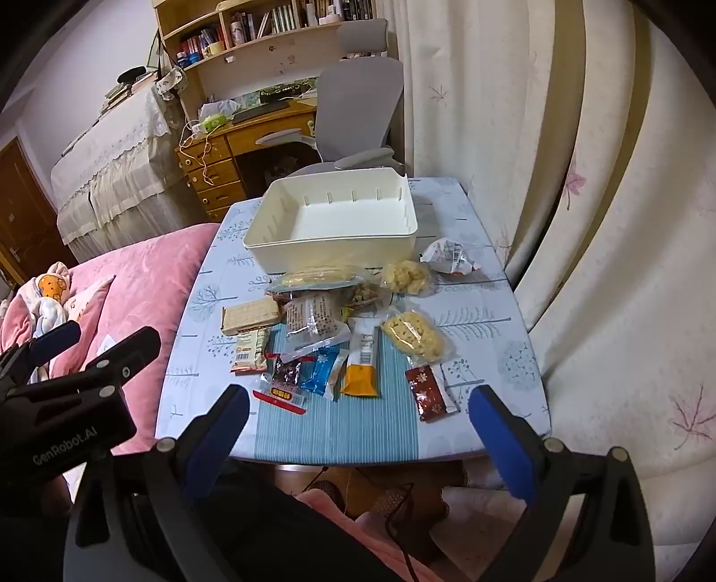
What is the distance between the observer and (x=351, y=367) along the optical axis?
14.81 inches

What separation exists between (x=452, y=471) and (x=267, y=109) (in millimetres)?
1847

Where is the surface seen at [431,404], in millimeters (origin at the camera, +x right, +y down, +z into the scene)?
(95, 126, 340)

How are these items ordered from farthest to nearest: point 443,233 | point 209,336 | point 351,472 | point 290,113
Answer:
point 290,113 > point 351,472 > point 443,233 > point 209,336

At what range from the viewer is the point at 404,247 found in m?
0.445

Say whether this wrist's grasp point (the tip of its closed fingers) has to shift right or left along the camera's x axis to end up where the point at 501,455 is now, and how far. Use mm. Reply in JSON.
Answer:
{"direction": "right", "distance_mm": 51}

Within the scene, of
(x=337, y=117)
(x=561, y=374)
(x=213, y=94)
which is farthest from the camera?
(x=213, y=94)

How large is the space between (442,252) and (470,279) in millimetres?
86

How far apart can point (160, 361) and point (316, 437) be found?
542 mm

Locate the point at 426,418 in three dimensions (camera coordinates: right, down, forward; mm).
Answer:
(89, 145, 333)

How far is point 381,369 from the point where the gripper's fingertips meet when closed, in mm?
269

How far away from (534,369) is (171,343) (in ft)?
2.785

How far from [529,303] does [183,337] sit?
2.065 feet

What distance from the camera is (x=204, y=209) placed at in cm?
151.3

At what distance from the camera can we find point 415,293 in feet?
1.482

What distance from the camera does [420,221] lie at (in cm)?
56.9

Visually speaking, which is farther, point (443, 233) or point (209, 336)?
point (443, 233)

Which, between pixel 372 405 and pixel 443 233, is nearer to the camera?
pixel 372 405

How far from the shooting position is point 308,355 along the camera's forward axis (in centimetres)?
39.2

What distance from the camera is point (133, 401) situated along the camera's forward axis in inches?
19.87

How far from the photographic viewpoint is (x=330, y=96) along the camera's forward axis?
899 mm

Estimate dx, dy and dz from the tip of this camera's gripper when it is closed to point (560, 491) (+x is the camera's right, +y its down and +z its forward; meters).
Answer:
(0.054, 0.014, -0.082)

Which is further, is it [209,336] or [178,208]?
[178,208]

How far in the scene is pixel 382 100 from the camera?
0.762 metres

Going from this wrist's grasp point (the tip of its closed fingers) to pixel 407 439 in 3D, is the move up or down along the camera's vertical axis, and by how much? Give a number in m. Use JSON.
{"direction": "down", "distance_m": 0.137}

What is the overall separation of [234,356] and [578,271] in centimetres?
50.9

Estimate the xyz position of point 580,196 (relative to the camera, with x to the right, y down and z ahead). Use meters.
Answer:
(0.233, -0.118, 0.200)
